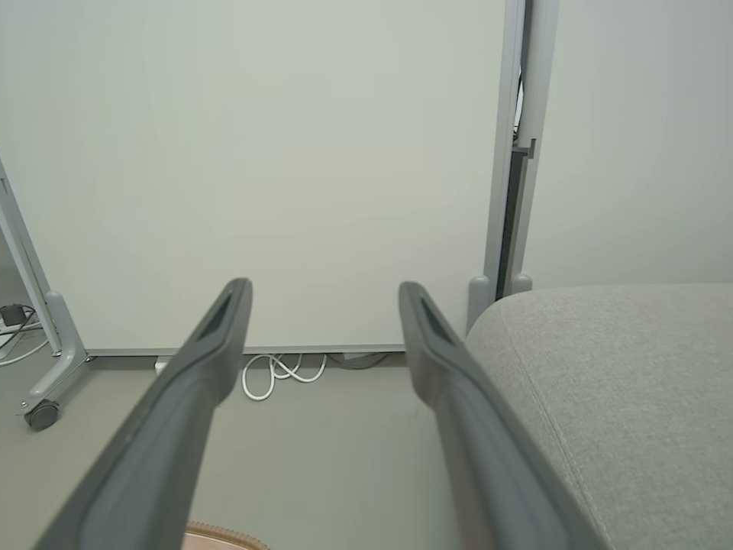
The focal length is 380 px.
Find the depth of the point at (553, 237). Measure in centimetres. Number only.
73.9

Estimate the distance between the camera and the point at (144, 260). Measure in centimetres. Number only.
75.5

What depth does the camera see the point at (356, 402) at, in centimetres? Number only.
79.8

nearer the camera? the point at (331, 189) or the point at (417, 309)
point at (417, 309)

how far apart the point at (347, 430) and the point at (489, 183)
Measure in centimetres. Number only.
53.6

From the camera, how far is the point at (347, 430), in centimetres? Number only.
73.0

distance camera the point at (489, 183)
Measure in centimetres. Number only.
69.6

